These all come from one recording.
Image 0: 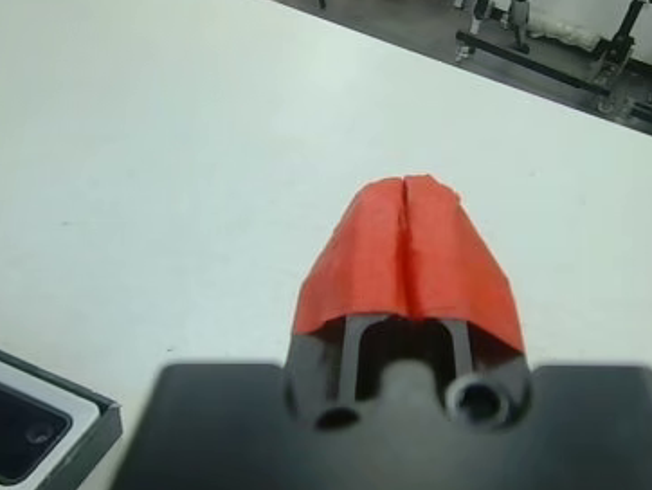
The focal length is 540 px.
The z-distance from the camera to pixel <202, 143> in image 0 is 40.6 cm.
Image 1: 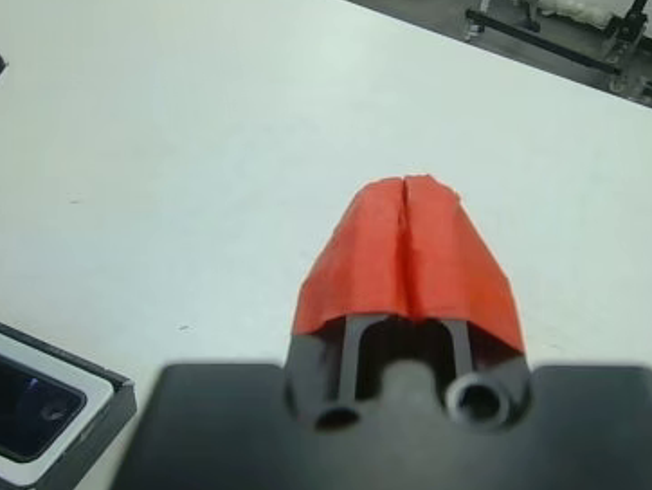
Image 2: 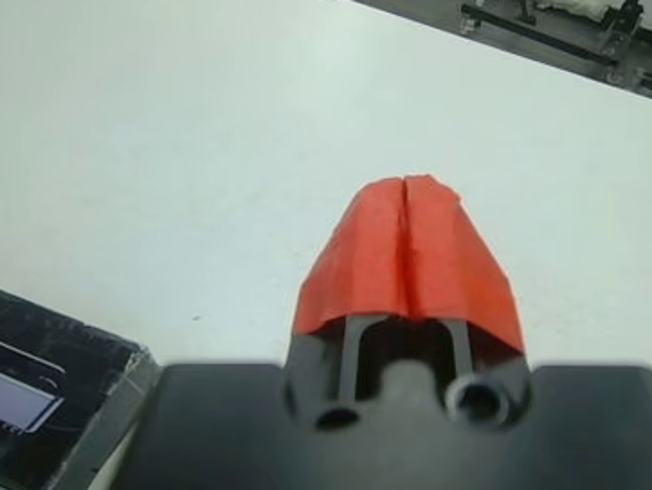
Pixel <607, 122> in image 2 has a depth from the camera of 49.1 cm.
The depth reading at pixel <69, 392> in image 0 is 21.3 cm.
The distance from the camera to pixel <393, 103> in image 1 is 46.5 cm.
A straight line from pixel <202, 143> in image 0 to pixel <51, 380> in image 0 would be 22.8 cm long.
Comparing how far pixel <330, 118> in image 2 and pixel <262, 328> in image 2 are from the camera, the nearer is pixel <262, 328> in image 2.
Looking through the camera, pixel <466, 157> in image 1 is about 41.6 cm away.
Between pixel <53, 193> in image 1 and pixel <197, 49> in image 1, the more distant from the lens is pixel <197, 49> in image 1.
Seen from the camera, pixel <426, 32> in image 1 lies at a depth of 61.2 cm.
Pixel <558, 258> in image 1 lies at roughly 33.6 cm from the camera.
